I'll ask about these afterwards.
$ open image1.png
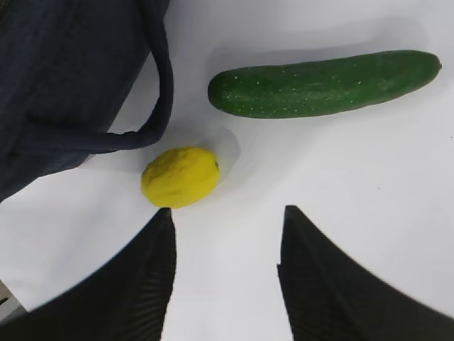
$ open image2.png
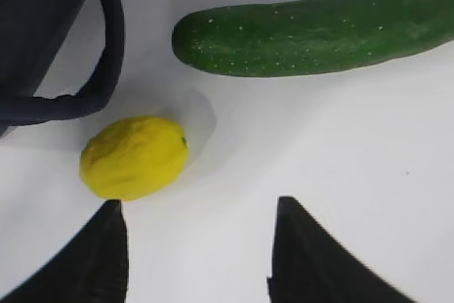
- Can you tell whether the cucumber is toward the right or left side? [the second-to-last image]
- Right.
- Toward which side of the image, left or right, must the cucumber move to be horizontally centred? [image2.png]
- Left.
